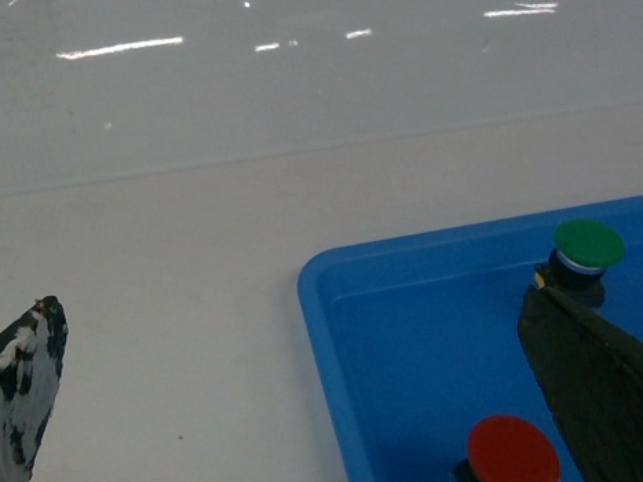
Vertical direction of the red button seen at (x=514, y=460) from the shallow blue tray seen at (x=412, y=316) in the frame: down
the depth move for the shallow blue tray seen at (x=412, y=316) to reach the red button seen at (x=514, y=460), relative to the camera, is closer
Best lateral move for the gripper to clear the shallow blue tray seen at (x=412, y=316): left.
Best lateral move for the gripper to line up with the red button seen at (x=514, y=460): right.
